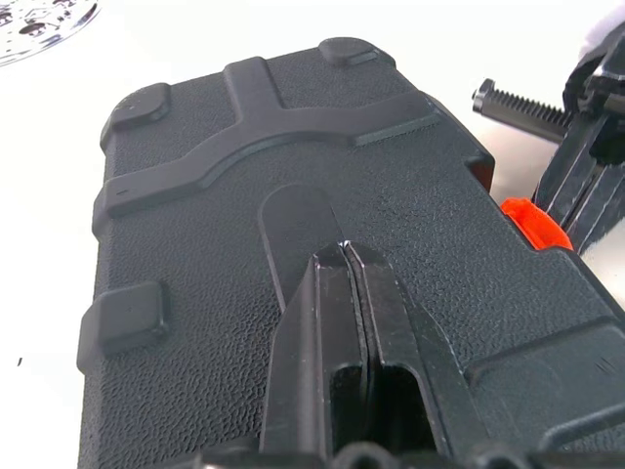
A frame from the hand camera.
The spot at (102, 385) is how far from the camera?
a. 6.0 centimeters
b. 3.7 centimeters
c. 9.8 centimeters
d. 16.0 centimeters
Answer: c
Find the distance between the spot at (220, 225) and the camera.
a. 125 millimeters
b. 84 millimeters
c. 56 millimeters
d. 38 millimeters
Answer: a
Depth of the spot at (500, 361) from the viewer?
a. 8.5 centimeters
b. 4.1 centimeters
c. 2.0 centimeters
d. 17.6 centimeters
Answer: a
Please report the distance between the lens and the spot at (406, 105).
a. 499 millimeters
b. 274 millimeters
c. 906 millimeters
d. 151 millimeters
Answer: d
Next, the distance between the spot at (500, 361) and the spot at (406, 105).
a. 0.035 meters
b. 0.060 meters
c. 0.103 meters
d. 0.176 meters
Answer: c
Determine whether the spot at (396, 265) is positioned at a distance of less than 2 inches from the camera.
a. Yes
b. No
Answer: b
